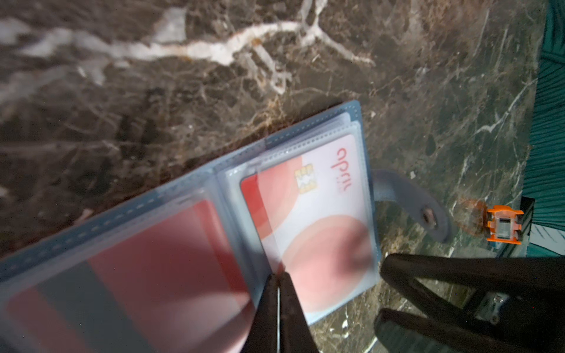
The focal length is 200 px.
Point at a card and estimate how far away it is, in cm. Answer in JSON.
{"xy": [305, 196], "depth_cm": 8.8}
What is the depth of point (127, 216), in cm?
6.1
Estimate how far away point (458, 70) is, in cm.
16.6
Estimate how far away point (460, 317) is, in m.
0.106
